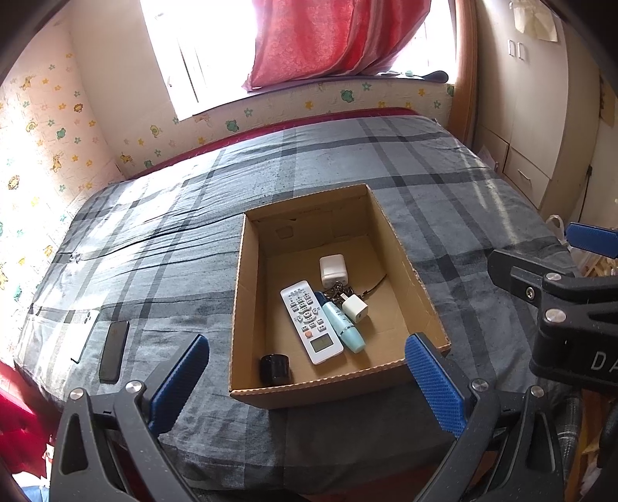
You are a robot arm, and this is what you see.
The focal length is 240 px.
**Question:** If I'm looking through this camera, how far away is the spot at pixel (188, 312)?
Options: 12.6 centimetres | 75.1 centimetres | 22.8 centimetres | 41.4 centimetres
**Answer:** 41.4 centimetres

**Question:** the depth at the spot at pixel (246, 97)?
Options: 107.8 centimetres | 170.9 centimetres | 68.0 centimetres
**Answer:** 107.8 centimetres

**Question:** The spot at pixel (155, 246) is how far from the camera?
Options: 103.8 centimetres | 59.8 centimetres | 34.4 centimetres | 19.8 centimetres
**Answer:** 59.8 centimetres

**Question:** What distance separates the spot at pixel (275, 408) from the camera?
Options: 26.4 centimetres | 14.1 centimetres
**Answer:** 26.4 centimetres

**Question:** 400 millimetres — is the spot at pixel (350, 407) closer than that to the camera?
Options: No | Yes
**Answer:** Yes

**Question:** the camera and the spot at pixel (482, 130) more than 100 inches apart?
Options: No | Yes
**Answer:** No

